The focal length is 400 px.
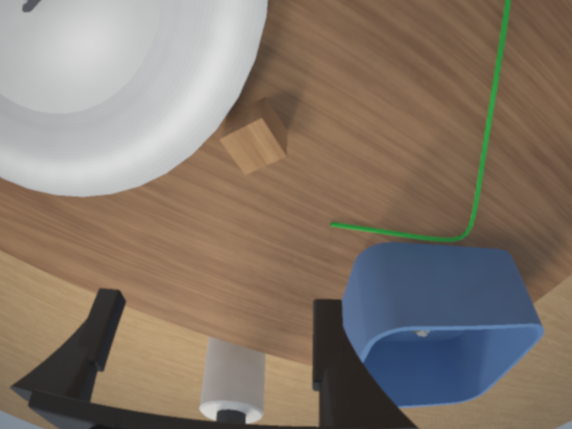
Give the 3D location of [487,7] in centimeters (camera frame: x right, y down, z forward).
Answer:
(11.0, -11.6, 18.0)

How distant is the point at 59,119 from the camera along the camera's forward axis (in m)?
0.228

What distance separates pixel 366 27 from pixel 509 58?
0.297 ft

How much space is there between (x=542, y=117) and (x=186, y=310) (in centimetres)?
34.2

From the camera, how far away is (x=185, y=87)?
208 mm

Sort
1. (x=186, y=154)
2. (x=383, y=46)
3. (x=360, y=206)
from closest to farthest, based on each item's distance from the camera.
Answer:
(x=383, y=46) → (x=186, y=154) → (x=360, y=206)

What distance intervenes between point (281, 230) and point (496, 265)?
0.581 feet

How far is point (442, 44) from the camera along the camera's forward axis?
198 mm

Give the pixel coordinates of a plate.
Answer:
(81, 74)

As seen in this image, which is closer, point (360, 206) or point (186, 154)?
point (186, 154)

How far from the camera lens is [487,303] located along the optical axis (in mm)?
260

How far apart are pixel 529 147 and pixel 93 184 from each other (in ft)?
0.986

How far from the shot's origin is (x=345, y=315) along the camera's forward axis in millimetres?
330

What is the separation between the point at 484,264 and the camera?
0.955ft

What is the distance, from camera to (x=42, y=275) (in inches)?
57.70

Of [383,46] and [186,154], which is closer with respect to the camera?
[383,46]

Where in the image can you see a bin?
[437,301]

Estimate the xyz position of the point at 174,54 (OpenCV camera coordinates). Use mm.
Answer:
(-62, -87, 199)

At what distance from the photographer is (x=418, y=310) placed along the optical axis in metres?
0.253

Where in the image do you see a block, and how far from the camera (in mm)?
[255, 137], 212 mm
